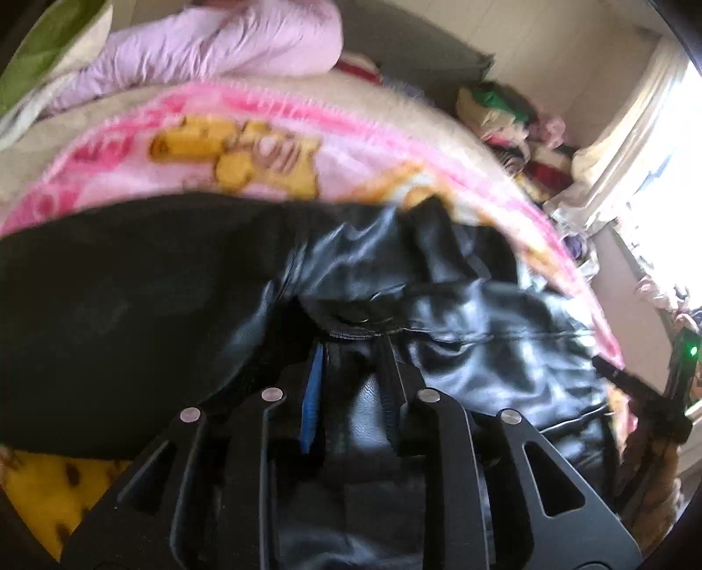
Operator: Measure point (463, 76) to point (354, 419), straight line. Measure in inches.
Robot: approx. 83.5 inches
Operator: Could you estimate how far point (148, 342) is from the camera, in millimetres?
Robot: approx. 95 millimetres
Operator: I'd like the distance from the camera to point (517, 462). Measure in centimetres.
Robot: approx. 4.6 centimetres
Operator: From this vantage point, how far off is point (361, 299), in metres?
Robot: approx. 0.175 metres
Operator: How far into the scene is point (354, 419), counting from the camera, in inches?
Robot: approx. 4.7 inches
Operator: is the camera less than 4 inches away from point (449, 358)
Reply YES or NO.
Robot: NO
